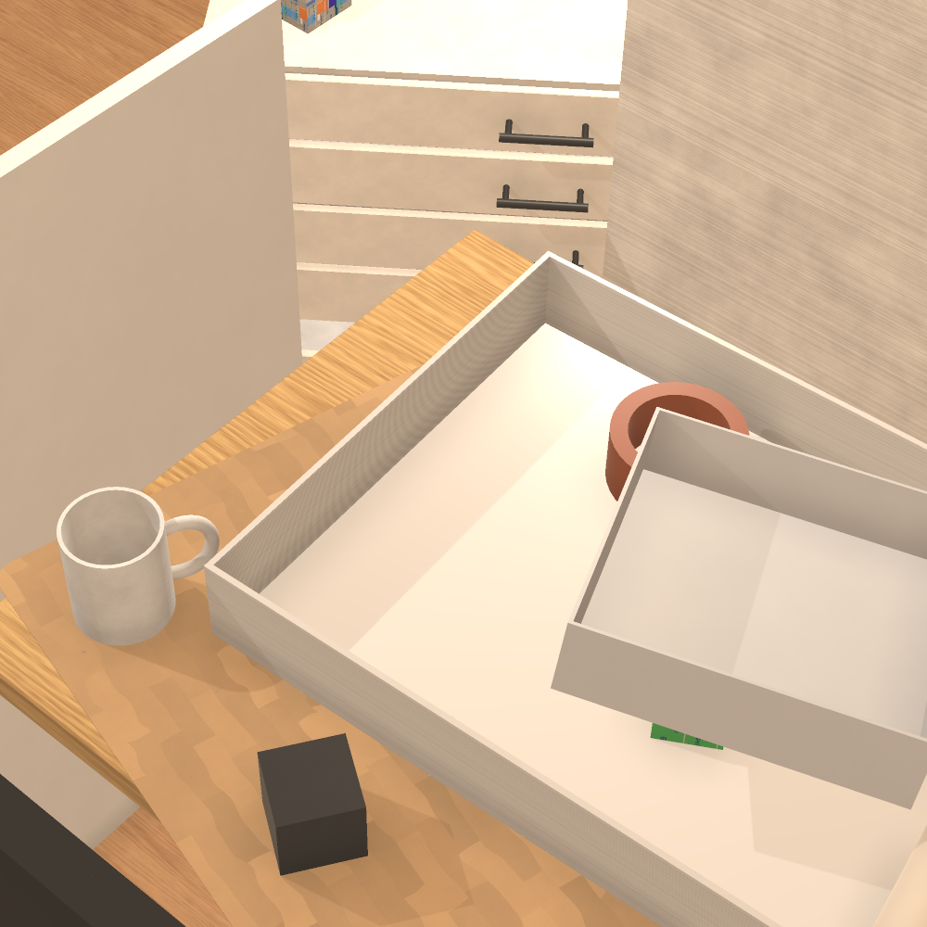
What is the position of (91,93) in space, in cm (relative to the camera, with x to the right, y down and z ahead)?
(-56.9, -56.6, 310.2)

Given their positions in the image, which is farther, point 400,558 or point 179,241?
point 179,241

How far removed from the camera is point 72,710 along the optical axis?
137.7cm

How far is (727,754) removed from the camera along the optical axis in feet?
4.46

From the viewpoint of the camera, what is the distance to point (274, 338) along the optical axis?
6.522 feet

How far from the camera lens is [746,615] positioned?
135.0 centimetres

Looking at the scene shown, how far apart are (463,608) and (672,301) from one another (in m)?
0.60

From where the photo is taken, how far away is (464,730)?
1280 mm

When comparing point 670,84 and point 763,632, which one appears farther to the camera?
point 670,84

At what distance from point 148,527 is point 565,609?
29.9 centimetres

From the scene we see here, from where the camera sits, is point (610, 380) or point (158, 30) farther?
point (158, 30)

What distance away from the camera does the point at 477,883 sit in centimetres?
129.2

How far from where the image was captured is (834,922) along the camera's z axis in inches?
50.19

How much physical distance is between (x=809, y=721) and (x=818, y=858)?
0.13 metres

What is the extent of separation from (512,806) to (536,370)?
41.7 cm

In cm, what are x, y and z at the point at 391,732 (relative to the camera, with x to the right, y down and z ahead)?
(-4.8, 17.8, 134.3)

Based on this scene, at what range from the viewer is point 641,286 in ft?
6.42

